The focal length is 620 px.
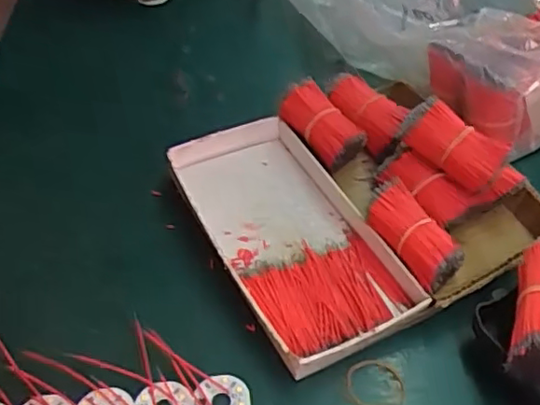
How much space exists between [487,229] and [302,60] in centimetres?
21.7

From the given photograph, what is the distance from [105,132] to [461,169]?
0.846ft

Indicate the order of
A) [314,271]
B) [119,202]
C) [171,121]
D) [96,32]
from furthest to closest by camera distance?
[96,32]
[171,121]
[119,202]
[314,271]

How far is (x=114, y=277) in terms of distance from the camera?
39.5 centimetres

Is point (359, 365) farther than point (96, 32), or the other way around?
point (96, 32)

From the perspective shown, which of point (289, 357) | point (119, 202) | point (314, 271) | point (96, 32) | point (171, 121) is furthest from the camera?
point (96, 32)

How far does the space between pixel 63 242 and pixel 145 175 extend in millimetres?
73

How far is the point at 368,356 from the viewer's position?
1.173ft

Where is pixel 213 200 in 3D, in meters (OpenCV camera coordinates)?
(-0.039, -0.002, 0.433)

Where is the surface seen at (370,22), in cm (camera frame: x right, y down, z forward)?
(8.6, -15.3, 52.9)

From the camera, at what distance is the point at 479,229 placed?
418 mm

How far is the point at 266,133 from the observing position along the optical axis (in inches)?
18.42

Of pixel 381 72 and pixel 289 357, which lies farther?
pixel 381 72

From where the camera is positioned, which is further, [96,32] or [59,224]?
[96,32]

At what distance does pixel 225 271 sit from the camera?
378mm

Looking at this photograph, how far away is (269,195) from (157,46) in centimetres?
19.8

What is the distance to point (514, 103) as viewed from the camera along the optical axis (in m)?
0.422

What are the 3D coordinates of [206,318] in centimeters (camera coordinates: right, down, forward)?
(-3.8, 6.9, 37.4)

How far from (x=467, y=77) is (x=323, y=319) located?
20.5 centimetres

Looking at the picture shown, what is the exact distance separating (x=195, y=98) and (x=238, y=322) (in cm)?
20.5

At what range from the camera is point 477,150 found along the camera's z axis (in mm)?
387

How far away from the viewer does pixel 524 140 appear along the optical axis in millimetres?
455

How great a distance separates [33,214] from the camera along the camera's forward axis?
1.413ft
